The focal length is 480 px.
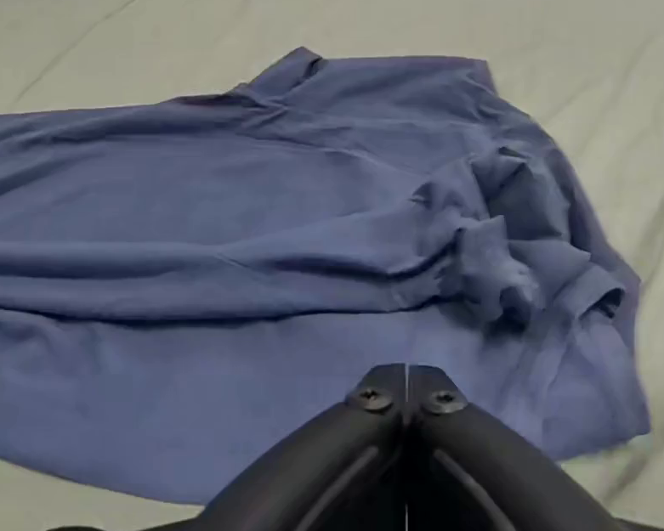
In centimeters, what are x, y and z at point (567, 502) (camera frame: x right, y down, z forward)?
(3.6, 4.1, 6.9)

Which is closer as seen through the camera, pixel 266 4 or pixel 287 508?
pixel 287 508

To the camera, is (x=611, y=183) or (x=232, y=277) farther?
(x=611, y=183)

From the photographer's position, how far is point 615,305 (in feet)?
0.711

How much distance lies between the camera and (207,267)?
0.876ft

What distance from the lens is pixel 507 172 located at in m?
0.221

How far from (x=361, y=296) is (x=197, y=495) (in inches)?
4.83

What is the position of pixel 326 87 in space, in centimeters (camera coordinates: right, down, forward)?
(-0.6, -13.1, 34.4)

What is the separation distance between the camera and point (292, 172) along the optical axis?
0.315 meters

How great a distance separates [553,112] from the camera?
1.141ft

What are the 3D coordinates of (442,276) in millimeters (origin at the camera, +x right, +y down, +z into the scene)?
(52, 6, 227)

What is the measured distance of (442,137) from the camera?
1.047 feet

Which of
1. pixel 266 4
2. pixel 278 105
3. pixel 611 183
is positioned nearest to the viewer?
pixel 611 183

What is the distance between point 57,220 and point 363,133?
22.2 centimetres

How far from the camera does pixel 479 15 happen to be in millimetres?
485

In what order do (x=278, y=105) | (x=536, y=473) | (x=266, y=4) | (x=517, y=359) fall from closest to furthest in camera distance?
(x=536, y=473) → (x=517, y=359) → (x=278, y=105) → (x=266, y=4)

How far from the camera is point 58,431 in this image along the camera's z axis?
211 millimetres

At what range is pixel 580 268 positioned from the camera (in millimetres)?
221

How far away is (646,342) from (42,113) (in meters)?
0.493

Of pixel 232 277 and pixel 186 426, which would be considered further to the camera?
pixel 232 277

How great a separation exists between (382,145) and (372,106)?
41mm

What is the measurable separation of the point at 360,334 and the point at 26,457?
178mm

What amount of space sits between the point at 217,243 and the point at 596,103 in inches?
12.82
